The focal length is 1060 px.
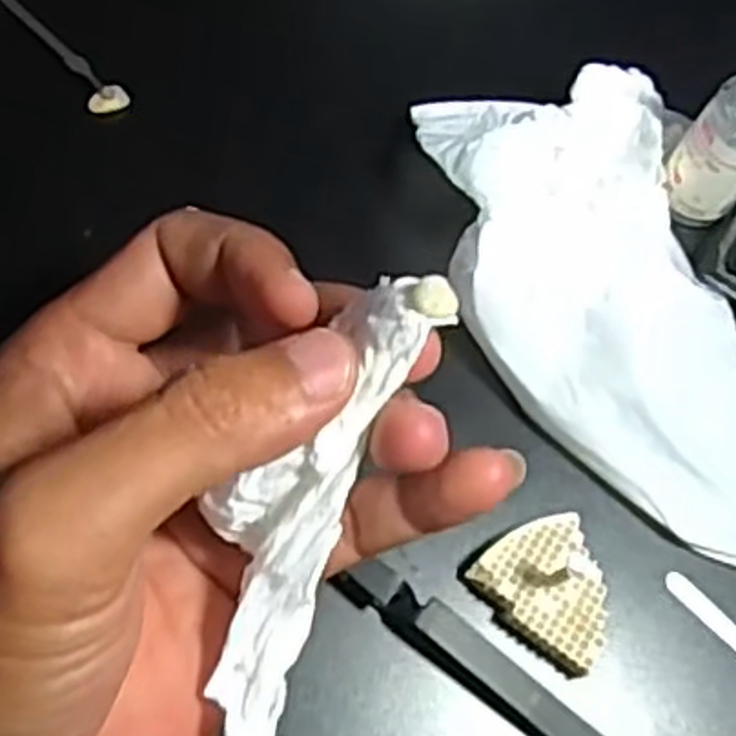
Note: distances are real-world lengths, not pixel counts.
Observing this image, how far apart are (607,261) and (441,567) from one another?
0.095 meters

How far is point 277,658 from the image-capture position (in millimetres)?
222

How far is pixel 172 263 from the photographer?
219 millimetres

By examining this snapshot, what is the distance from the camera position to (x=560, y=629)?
0.261m

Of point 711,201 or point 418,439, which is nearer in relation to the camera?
point 418,439

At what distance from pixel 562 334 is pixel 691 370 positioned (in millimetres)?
41

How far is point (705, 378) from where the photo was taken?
0.298 metres

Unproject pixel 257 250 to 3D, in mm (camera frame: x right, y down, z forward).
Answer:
(-21, -23, 204)

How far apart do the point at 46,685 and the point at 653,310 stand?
0.192 metres

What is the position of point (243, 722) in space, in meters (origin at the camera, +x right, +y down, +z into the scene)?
(-0.025, 0.070, 0.218)

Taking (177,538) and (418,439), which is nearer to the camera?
(418,439)

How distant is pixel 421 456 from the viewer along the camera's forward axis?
0.196 m

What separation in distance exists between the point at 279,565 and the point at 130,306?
62 mm

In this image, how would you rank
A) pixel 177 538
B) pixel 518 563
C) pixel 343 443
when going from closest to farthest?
pixel 343 443 < pixel 177 538 < pixel 518 563

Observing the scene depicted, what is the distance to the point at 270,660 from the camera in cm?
22.1

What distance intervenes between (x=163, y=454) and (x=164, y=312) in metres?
0.056

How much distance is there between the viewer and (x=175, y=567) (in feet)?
0.745

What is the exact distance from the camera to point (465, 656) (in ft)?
0.842

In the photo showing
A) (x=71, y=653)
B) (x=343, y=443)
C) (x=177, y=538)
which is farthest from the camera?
(x=177, y=538)

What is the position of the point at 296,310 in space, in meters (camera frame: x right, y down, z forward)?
(-0.014, -0.011, 0.199)

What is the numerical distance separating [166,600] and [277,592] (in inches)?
1.02

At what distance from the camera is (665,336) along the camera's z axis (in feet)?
0.974

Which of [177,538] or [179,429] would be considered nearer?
[179,429]
